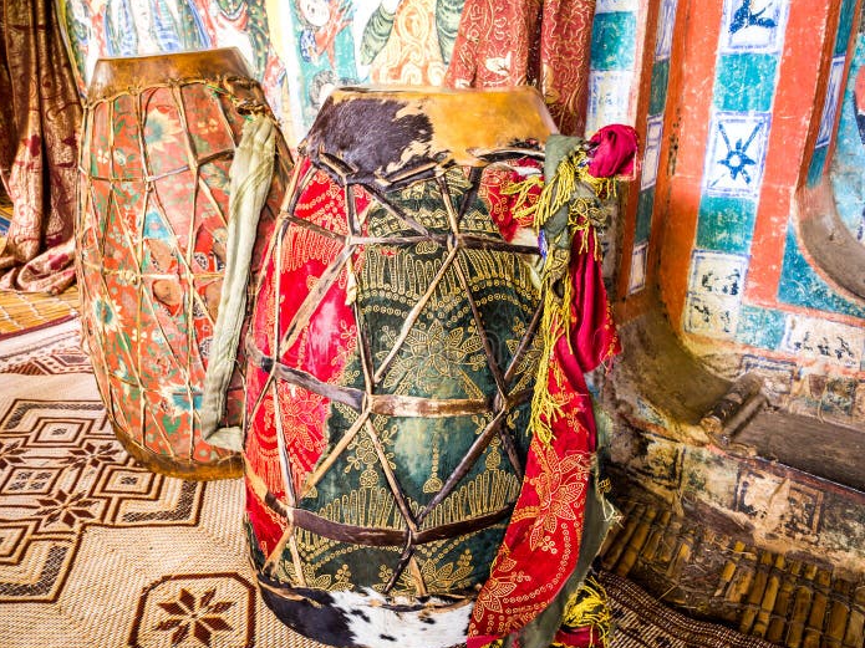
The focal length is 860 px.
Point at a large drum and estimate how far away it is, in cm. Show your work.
Position in the image: (393, 366)
Endpoints: (359, 644), (433, 92)
Span in pixels = sqrt((433 - 359)**2 + (644 - 92)**2) = 557 px
Actual span ~ 70.9 cm
Distance = focal length * actual span / span in pixels = 860 * 70.9 / 557 = 109.5 cm
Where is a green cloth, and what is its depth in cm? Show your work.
Position in the image: (235, 274)
Endpoints: (213, 445), (260, 115)
Span in pixels = sqrt((260 - 213)**2 + (445 - 115)**2) = 333 px
Actual span ~ 51.9 cm
Distance = focal length * actual span / span in pixels = 860 * 51.9 / 333 = 134.0 cm
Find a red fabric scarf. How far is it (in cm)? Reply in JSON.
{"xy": [554, 468], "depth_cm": 110.7}
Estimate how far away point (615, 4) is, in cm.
148.6
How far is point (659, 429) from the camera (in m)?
1.603
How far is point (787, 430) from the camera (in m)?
1.564
